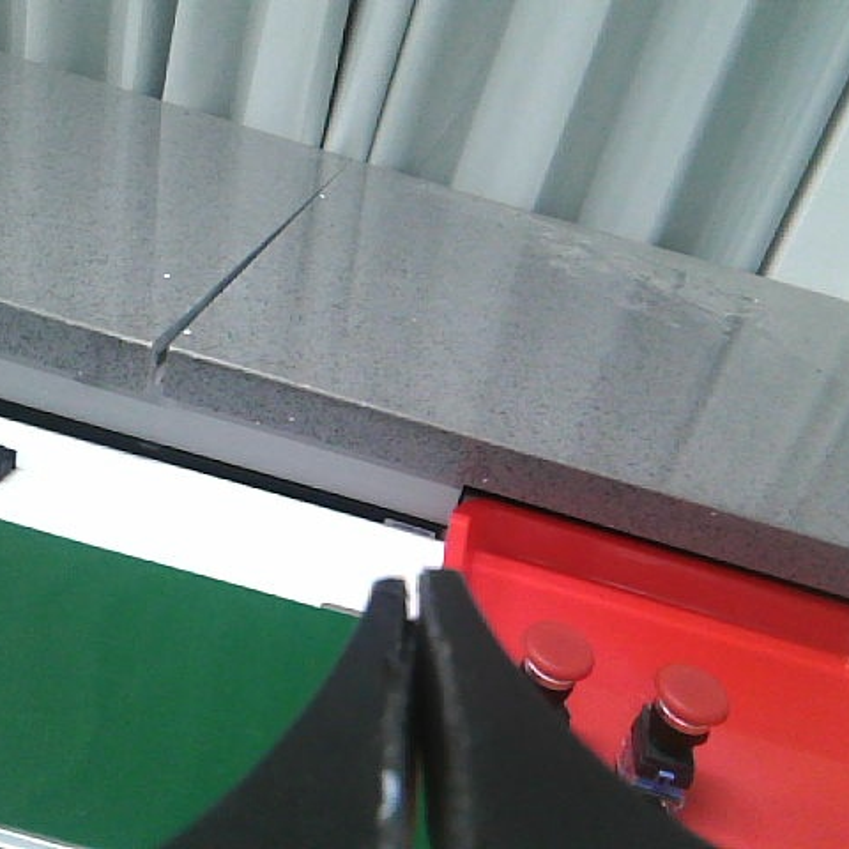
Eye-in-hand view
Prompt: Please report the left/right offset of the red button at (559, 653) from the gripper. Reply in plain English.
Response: The lateral offset of the red button at (559, 653) from the gripper fingertips is 69 millimetres to the right.

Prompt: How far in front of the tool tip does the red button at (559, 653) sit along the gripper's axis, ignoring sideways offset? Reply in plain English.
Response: The forward distance from the fingertips along the gripper's axis to the red button at (559, 653) is 266 millimetres.

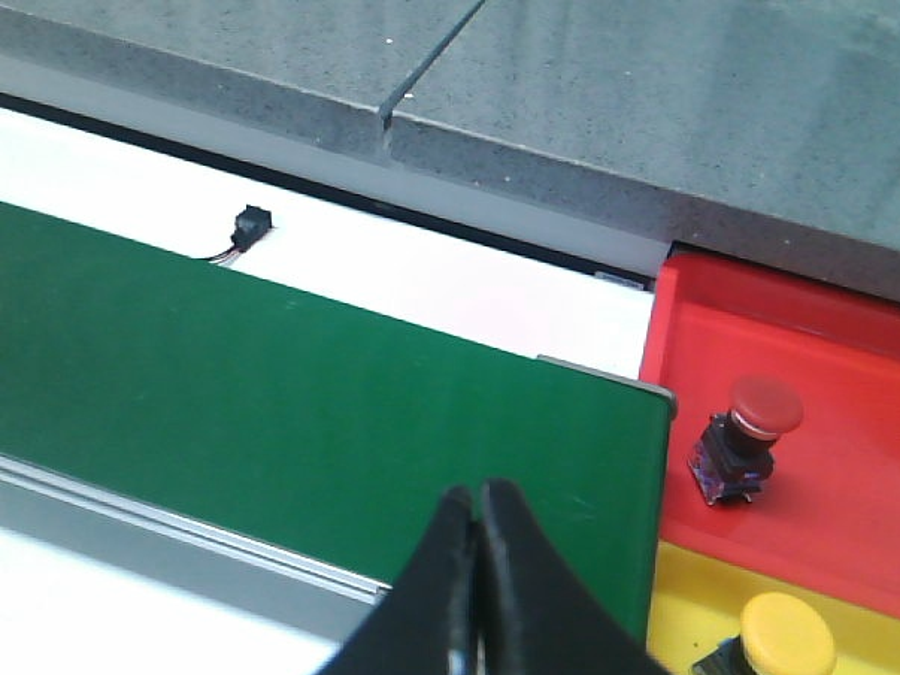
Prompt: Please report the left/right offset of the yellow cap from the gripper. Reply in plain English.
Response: The lateral offset of the yellow cap from the gripper fingertips is 121 millimetres to the right.

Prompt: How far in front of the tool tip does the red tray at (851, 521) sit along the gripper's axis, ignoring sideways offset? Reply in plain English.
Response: The forward distance from the fingertips along the gripper's axis to the red tray at (851, 521) is 272 millimetres.

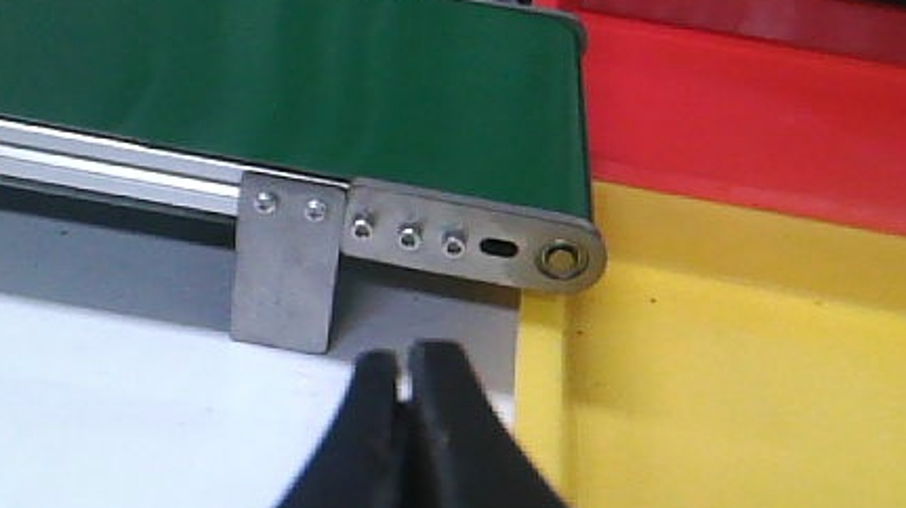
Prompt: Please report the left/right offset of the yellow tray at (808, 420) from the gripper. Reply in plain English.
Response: The lateral offset of the yellow tray from the gripper fingertips is 133 millimetres to the right.

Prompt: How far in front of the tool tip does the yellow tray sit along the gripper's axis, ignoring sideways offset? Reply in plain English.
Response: The forward distance from the fingertips along the gripper's axis to the yellow tray is 201 millimetres.

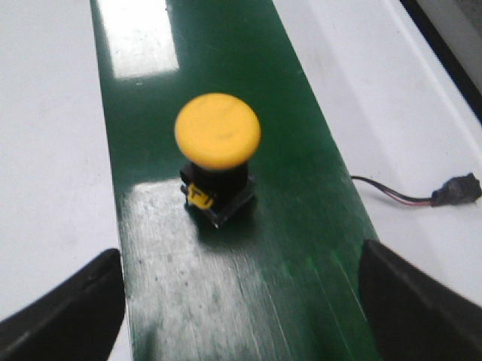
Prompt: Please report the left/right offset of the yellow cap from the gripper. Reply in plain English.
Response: The lateral offset of the yellow cap from the gripper fingertips is 11 millimetres to the left.

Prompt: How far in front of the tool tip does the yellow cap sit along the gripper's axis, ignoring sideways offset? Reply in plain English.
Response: The forward distance from the fingertips along the gripper's axis to the yellow cap is 48 millimetres.

